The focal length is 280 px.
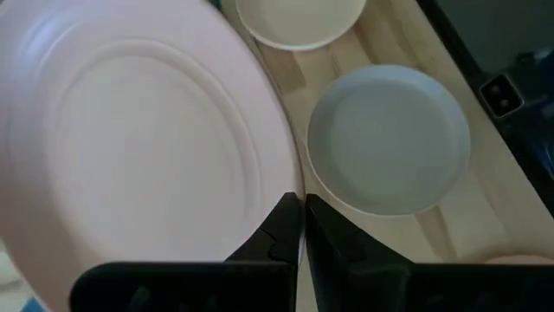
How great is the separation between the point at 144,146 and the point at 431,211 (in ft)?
1.039

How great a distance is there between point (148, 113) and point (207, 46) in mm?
49

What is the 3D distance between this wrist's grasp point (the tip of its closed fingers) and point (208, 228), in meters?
0.054

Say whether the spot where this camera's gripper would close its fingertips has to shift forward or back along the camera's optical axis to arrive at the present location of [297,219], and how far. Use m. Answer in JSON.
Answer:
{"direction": "back", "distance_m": 0.027}

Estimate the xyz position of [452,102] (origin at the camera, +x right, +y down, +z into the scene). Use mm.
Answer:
(207, -66, 333)

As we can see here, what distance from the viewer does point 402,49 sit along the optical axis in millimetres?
375

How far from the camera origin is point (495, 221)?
31.5 centimetres

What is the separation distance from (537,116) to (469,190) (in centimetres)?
10.3

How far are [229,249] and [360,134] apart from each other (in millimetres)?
266

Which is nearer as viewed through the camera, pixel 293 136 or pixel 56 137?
pixel 293 136

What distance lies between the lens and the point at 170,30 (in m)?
0.117

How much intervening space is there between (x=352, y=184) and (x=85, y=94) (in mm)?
285

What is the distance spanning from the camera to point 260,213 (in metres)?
0.123

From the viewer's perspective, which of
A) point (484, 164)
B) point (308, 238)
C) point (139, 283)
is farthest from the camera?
point (484, 164)

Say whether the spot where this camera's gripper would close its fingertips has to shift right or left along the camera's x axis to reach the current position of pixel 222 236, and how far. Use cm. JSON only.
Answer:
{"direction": "left", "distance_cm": 3.8}

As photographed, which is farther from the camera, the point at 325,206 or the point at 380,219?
the point at 380,219

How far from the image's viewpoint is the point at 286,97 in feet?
1.265

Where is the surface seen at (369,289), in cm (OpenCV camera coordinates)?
(1.6, 2.3, 5.0)

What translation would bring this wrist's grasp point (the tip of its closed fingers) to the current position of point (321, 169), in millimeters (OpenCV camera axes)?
(43, -5, 237)

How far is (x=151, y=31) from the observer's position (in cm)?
12.1

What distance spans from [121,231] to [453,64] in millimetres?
408

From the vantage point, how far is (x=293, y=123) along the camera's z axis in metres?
0.376

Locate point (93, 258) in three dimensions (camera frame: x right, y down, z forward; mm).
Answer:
(-106, 58, 159)

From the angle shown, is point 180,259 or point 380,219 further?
point 380,219

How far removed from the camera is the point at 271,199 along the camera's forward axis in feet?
0.386

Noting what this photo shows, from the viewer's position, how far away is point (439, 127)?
0.342 metres

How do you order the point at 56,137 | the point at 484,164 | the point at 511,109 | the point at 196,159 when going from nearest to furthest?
the point at 196,159 → the point at 56,137 → the point at 511,109 → the point at 484,164
